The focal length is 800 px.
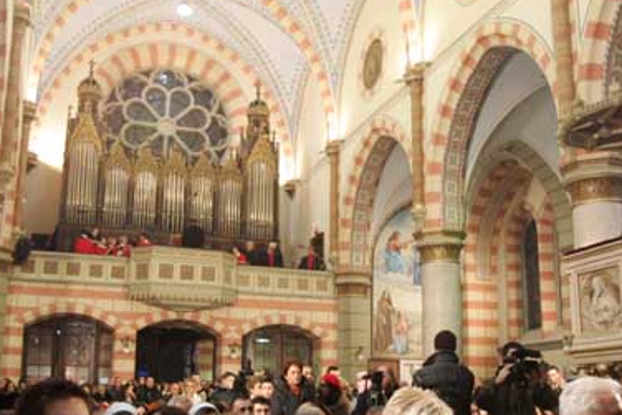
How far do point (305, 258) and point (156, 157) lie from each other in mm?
4945

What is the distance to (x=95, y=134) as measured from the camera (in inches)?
779

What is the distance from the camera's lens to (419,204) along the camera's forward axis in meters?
14.4

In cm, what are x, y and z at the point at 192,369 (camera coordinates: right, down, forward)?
(-283, 388, 1885)

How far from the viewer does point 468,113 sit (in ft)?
46.1

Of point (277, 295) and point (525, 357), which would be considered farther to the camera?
point (277, 295)

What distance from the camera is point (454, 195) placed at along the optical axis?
47.4 ft

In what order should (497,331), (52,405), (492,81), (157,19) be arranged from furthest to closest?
1. (157,19)
2. (497,331)
3. (492,81)
4. (52,405)

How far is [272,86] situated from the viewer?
72.5 feet

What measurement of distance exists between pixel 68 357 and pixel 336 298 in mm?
6285

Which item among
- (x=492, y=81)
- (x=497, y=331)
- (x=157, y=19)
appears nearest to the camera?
(x=492, y=81)

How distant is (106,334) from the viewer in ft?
58.6

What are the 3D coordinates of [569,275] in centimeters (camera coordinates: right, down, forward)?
(269, 72, 837)

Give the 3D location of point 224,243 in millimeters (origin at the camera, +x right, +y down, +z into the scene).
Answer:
(-2205, 943, 20251)

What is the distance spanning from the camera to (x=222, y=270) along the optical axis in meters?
17.9

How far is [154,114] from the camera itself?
73.4 feet

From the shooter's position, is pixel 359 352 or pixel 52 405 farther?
pixel 359 352

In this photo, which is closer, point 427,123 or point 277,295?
point 427,123

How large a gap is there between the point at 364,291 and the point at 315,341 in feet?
5.52

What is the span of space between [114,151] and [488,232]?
929 centimetres

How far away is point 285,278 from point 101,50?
8089 mm

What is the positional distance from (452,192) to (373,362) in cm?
563

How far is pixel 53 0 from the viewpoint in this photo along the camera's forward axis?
17798mm
